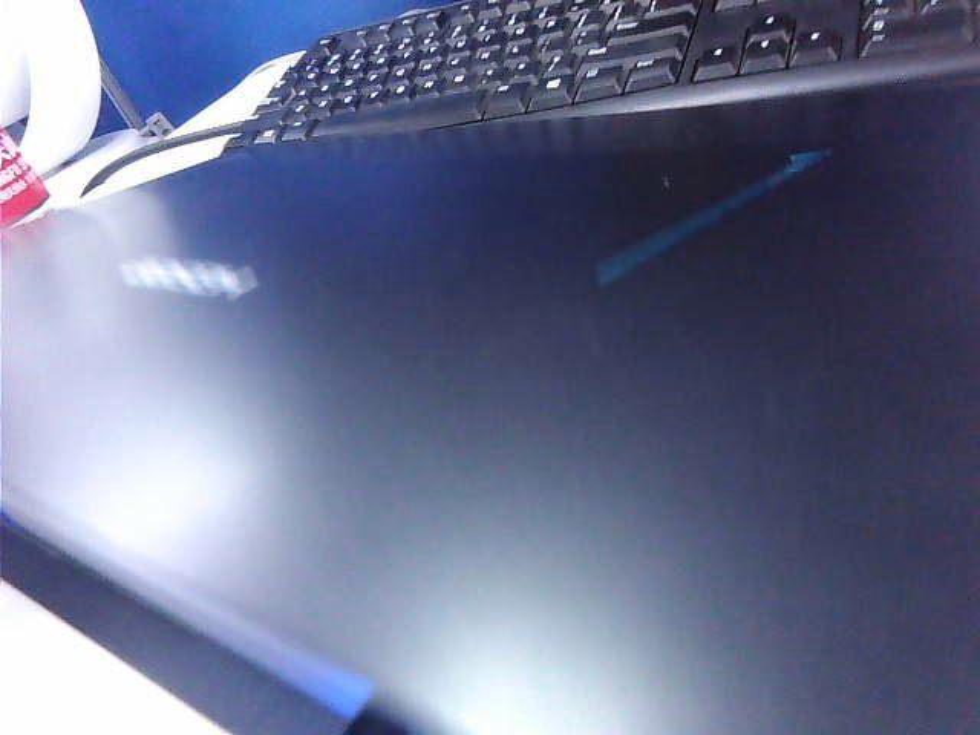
- Would the hand remain short of the lid located at (536, 431) following a 1 inch forward move along its axis? (Y/N)
- Y
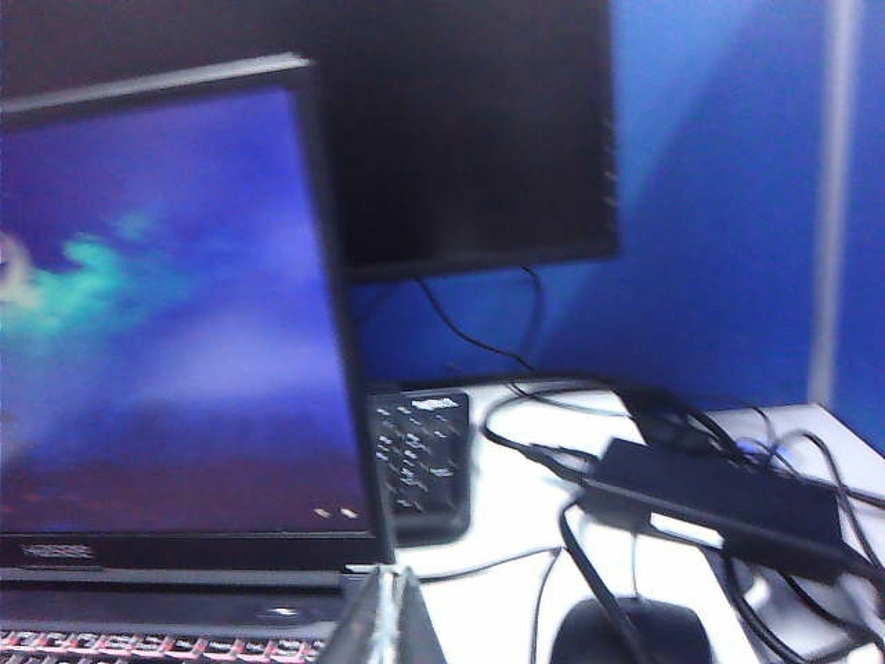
- Would the hand remain short of the power brick located at (719, 501) following a 9 inches forward move along its axis? (Y/N)
- N
